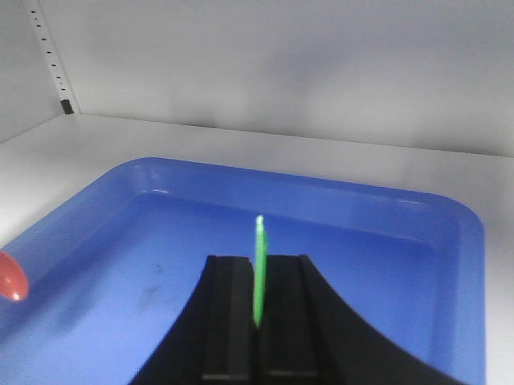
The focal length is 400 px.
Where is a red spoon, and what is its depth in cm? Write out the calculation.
Location: (13, 278)
Edges: (14, 259), (14, 300)
Size in pixels = 300 − 259 = 41 px
True size ≈ 2.3 cm
Depth = focal length × true size / size in pixels = 400 × 2.3 / 41 = 22.4 cm
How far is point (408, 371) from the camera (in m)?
0.066
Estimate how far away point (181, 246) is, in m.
0.327
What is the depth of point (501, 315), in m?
0.244
